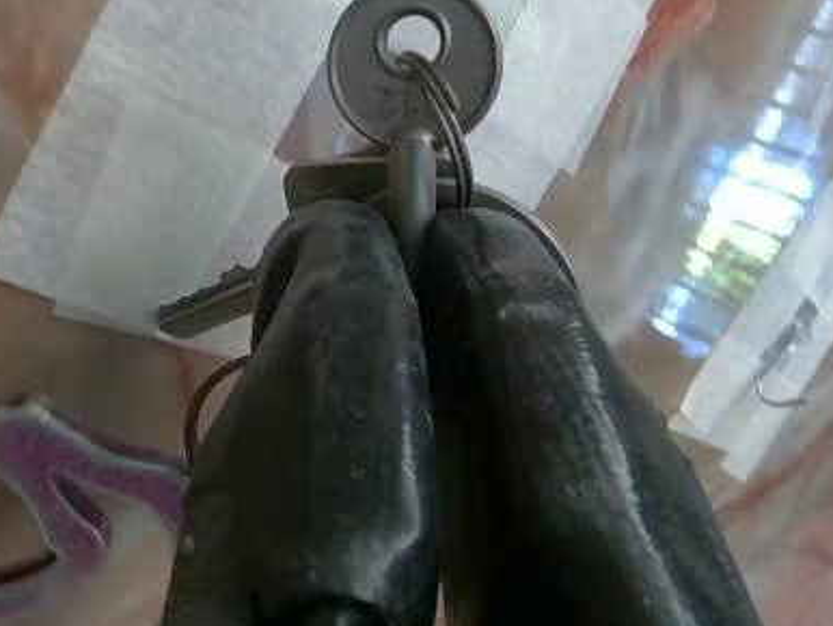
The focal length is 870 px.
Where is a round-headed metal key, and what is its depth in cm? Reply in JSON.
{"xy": [378, 93], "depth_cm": 12.5}
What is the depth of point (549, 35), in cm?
15.6
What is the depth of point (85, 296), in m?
0.124
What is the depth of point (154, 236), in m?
0.127
